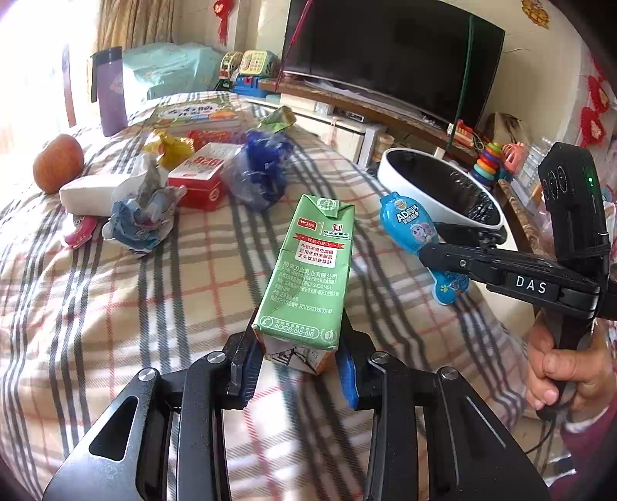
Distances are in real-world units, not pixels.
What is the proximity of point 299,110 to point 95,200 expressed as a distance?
128.9cm

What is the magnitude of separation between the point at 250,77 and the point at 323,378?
5.646 feet

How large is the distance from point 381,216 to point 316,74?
142.5 centimetres

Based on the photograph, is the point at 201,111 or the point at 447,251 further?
the point at 201,111

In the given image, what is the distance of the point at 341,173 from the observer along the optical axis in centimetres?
27.4

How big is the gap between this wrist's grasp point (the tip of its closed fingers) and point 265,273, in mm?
45

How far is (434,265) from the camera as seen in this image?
0.531ft

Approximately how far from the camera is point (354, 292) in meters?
0.165

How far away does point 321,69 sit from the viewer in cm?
111.3

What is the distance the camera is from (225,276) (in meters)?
0.158

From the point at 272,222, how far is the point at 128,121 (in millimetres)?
474

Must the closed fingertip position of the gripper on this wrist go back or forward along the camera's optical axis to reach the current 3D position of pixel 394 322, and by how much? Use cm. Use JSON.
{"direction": "forward", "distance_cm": 2.3}

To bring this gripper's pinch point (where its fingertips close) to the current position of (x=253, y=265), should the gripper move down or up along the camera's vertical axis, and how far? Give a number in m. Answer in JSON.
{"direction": "up", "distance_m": 0.026}

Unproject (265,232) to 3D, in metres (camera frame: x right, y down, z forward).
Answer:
(-0.025, -0.017, 0.191)

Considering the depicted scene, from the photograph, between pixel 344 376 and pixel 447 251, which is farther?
pixel 447 251

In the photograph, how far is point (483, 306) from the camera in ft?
0.546

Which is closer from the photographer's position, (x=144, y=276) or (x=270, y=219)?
(x=144, y=276)

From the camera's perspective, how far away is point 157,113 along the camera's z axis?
32.7cm

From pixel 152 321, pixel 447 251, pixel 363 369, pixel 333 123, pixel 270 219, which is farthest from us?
pixel 333 123

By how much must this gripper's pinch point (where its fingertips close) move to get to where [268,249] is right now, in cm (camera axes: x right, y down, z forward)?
(-2.1, -3.8, 5.0)

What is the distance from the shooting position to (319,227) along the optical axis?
118mm

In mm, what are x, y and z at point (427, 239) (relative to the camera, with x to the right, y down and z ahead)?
(105, -12, 170)

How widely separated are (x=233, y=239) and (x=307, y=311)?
0.368ft

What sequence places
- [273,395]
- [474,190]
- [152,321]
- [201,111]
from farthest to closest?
[201,111]
[474,190]
[152,321]
[273,395]

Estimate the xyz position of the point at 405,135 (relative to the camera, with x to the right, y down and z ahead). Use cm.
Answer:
(61.9, -67.6, 113.6)

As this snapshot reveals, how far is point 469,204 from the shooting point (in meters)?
0.326

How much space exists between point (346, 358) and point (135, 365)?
119 mm
